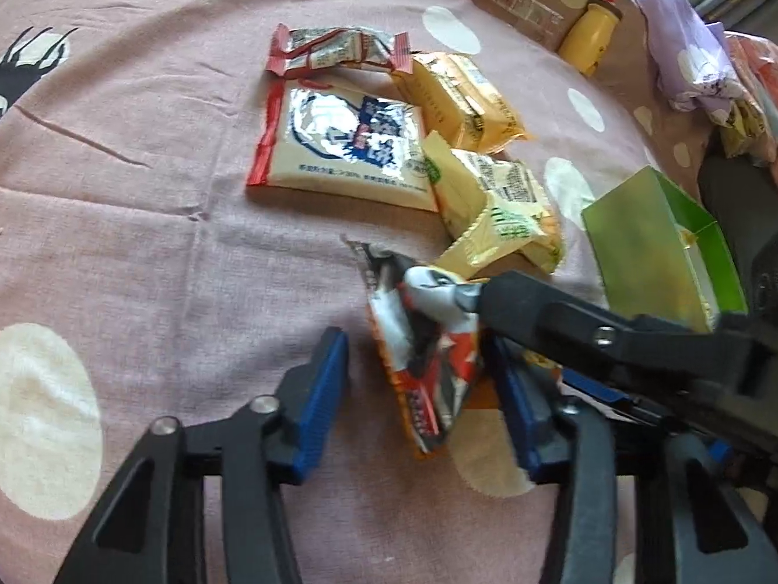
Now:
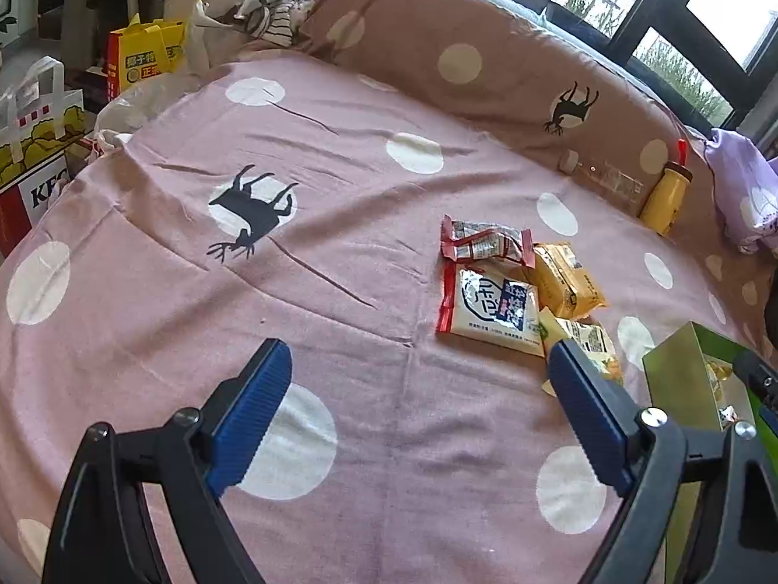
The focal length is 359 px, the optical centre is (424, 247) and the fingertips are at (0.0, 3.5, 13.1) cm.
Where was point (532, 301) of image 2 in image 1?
[412, 126]
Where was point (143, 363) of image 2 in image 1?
out of view
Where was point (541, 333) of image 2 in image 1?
[429, 174]
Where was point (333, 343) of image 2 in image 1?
[81, 239]
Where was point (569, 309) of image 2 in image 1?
[473, 138]
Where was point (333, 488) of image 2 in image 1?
[111, 494]
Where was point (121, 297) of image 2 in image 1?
out of view
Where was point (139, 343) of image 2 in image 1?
out of view
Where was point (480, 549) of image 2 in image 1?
[369, 561]
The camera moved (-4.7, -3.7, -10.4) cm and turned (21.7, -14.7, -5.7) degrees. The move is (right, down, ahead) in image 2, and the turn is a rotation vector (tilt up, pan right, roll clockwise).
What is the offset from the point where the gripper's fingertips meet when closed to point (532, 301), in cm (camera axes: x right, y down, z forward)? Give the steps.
Match in image 1: (412, 126)
Lens distortion: too large to triangulate
Estimated depth: about 30.4 cm
Right of the camera: about 9.6 cm
Down from the camera: about 4.8 cm
Offset = (right, down, depth) - fingertips = (9.6, 4.8, 30.4) - (0.0, 3.5, 13.1) = (9.6, 1.3, 17.3) cm
If I closed now, would that point be between the fingertips? no
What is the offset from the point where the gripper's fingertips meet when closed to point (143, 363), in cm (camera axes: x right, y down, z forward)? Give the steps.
Match in image 1: out of view, so can't triangulate
Estimated depth: about 15.0 cm
Right of the camera: about -16.1 cm
Down from the camera: about 6.6 cm
Offset = (right, down, depth) - fingertips = (-16.1, 6.6, 15.0) - (0.0, 3.5, 13.1) = (-16.1, 3.1, 1.9) cm
If I closed now, would that point be between the fingertips? no
